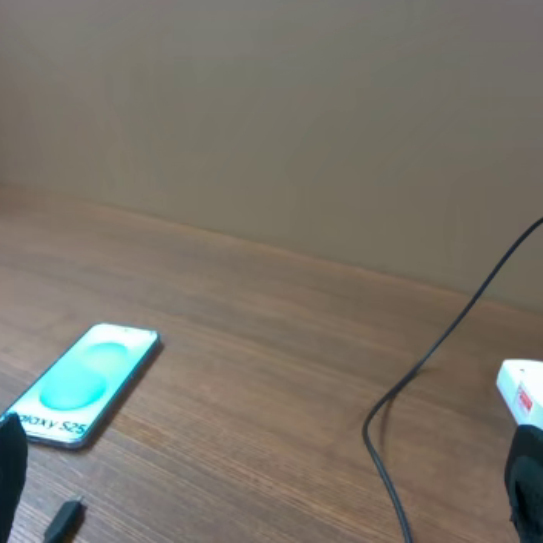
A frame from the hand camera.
Are my fingertips within 200 mm of the phone @ column 88, row 380? Answer: Nope
